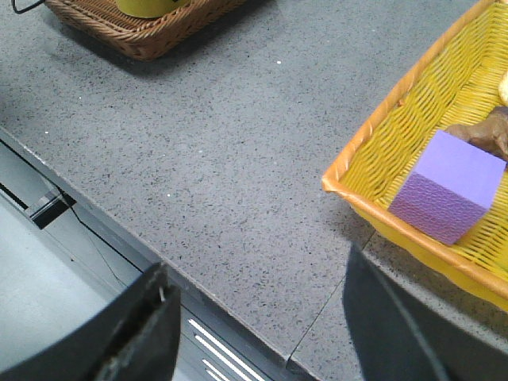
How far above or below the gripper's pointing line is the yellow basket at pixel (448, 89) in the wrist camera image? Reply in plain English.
About 12 mm up.
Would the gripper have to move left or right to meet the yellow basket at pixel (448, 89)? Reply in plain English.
Right!
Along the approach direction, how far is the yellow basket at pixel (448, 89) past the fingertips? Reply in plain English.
About 355 mm.
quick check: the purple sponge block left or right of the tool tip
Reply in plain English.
Right!
